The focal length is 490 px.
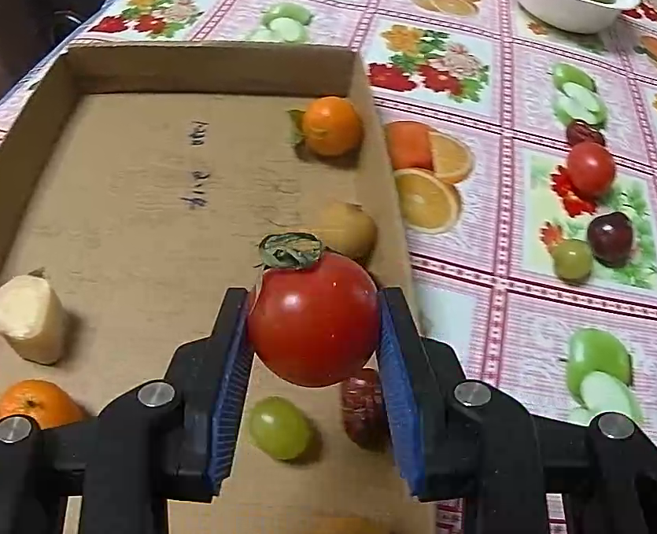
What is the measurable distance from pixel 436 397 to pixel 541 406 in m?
0.149

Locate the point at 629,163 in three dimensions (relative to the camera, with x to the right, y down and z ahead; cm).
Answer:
(21.5, -6.4, 29.3)

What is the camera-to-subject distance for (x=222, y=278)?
226 millimetres

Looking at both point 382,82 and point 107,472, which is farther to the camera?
point 382,82

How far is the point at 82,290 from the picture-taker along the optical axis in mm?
215

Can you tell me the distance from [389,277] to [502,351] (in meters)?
0.068

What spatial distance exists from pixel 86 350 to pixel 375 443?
0.131m

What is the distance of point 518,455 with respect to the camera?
0.227ft

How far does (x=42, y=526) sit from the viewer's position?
2.37 inches

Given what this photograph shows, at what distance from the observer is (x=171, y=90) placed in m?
0.299

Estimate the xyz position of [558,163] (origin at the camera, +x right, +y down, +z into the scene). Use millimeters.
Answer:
(153, -63, 291)

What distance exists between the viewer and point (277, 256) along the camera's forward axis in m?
0.110

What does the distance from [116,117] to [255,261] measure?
147 millimetres

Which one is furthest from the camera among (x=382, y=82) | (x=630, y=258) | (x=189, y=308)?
(x=382, y=82)

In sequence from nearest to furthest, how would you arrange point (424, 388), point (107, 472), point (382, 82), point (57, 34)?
point (107, 472) < point (424, 388) < point (382, 82) < point (57, 34)

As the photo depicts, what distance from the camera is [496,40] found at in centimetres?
36.0

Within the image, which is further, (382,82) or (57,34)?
(57,34)

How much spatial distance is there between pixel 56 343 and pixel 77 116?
0.565ft

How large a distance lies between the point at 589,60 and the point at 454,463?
40.9cm

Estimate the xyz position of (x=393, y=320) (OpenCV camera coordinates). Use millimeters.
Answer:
(14, 12, 108)

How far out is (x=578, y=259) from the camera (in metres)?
0.233

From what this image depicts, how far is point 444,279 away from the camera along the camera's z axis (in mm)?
241
